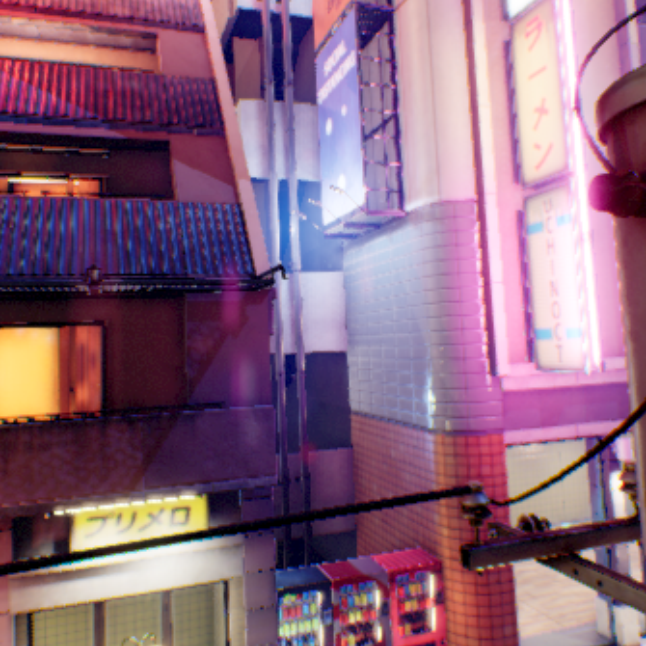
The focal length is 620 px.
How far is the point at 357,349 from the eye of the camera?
52.0 ft

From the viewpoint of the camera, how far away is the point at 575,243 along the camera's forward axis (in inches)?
428

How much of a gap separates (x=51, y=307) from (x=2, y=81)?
4.64m

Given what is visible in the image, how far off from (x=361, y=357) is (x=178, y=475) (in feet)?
23.8

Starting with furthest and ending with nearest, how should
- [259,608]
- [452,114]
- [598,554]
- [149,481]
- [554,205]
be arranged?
[598,554] > [452,114] > [554,205] > [259,608] > [149,481]

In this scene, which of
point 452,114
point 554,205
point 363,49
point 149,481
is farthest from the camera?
point 363,49

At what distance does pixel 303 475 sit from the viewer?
15549 mm

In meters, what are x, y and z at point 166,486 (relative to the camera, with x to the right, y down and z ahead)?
(-2.31, 2.38, 9.20)

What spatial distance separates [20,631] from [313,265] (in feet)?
40.1

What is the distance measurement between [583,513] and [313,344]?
12.3 meters

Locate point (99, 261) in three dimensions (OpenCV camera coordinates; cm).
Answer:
(-341, -96, 926)

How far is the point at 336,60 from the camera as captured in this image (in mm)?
14039

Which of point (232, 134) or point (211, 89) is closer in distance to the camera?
point (232, 134)

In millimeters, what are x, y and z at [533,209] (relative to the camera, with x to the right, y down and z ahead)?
(4037, -2221, 11854)

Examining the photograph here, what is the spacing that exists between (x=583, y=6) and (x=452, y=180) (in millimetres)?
5407

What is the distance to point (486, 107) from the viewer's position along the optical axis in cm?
1202

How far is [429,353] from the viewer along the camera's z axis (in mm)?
12457

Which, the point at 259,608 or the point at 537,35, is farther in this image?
the point at 537,35

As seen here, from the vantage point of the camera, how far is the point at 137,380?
34.0 ft

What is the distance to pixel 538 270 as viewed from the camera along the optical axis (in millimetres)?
11794

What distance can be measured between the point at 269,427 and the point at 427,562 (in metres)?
4.78

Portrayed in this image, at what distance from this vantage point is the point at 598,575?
2.77 metres

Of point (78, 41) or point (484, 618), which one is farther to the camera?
point (78, 41)
